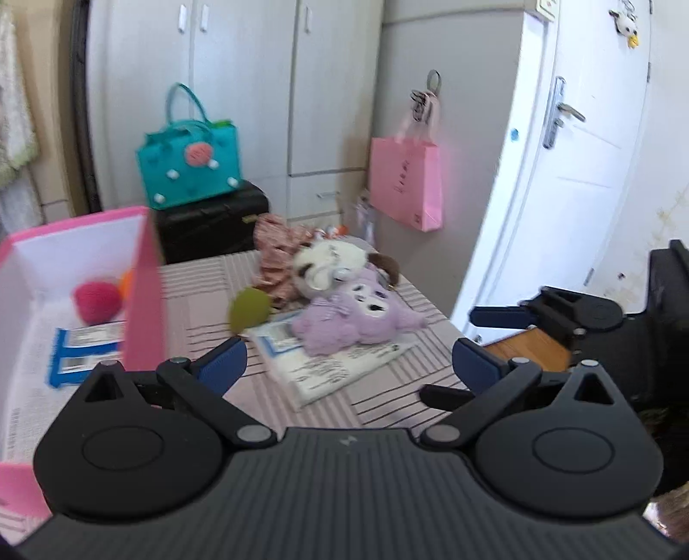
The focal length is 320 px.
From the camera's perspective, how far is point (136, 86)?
716 millimetres

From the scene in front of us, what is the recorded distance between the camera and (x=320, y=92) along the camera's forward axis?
104.6 centimetres

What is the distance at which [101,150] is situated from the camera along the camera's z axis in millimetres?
751

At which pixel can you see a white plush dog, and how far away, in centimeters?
[332,263], 33.2 centimeters

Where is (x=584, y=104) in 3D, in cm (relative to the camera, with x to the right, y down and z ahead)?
(74.7, -50.8, 70.8)

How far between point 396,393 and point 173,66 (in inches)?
41.27

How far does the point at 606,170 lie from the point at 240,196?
136.2cm

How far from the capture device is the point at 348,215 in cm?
135.6

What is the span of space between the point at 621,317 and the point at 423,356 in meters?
0.20

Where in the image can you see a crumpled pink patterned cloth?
[276,241]

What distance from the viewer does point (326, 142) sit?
1.17m

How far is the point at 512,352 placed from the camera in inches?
47.34

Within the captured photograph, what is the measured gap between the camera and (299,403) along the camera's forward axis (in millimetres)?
246

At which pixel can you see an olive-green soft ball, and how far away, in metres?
(250, 310), 0.308 metres

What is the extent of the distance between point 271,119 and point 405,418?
104.7 cm

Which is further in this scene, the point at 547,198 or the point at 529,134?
the point at 547,198

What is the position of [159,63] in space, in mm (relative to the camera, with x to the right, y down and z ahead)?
(-576, -620, 718)

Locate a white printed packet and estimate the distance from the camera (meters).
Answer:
(345, 366), 0.272 meters

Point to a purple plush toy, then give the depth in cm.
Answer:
[358, 319], 28.2 cm

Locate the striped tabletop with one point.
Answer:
(198, 310)

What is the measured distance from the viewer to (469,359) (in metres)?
0.12

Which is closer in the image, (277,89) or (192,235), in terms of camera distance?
(192,235)

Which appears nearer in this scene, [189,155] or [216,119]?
[189,155]
